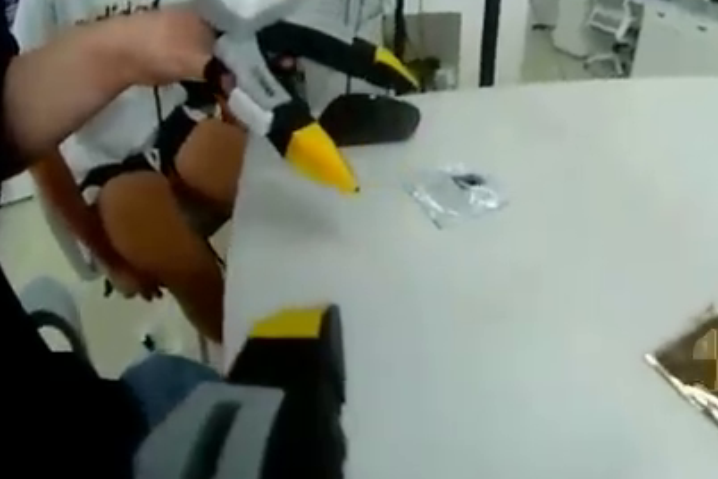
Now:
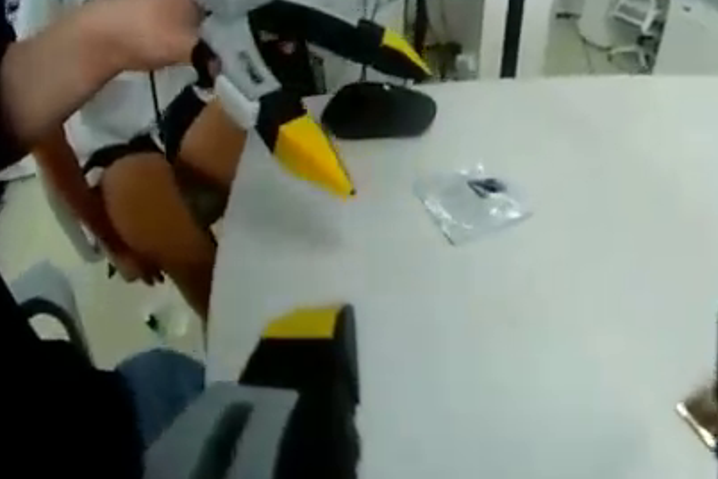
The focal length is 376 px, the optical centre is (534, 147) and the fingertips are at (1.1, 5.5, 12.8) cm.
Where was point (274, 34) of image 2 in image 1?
[275, 52]
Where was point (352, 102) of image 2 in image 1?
[345, 112]
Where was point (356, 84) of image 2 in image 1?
[345, 96]
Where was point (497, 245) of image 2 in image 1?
[482, 239]
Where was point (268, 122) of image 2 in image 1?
[280, 130]
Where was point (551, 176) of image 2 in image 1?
[531, 175]
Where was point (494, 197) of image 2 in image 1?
[475, 190]
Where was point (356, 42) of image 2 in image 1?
[349, 58]
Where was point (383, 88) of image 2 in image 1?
[369, 99]
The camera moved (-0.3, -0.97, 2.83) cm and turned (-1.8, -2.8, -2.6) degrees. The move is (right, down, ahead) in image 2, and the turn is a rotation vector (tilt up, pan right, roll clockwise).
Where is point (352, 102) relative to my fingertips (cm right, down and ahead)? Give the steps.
In image 1: (345, 112)
Lens distortion: too large to triangulate
Estimated depth ≈ 28.1 cm
Right of the camera ≈ -14.9 cm
Down from the camera ≈ -3.7 cm
Offset = (right, down, depth) − fingertips = (-14.9, -3.7, 28.1) − (1.1, 5.5, 12.8) = (-16.0, -9.2, 15.3) cm
Is that point where the fingertips would close? no
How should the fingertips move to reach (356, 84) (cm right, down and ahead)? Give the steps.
In image 1: (345, 96)
Lens distortion: too large to triangulate
Estimated depth ≈ 29.2 cm
Right of the camera ≈ -15.2 cm
Down from the camera ≈ -5.4 cm
Offset = (right, down, depth) − fingertips = (-15.2, -5.4, 29.2) − (1.1, 5.5, 12.8) = (-16.3, -10.9, 16.4) cm
Is that point where the fingertips would close? no
